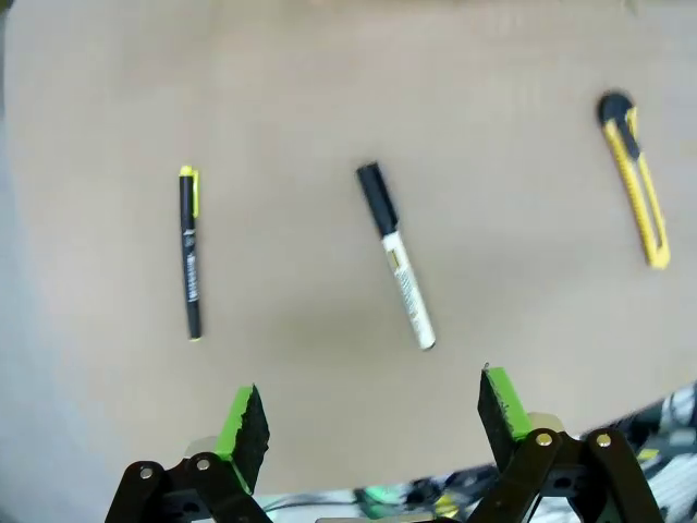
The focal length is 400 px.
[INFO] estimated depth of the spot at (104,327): 12.1 inches
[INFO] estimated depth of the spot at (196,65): 10.3 inches
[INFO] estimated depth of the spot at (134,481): 3.3 inches
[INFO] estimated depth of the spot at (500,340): 11.1 inches
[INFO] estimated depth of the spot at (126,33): 10.2 inches
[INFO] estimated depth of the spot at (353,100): 10.2 inches
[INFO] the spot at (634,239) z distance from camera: 10.2 inches
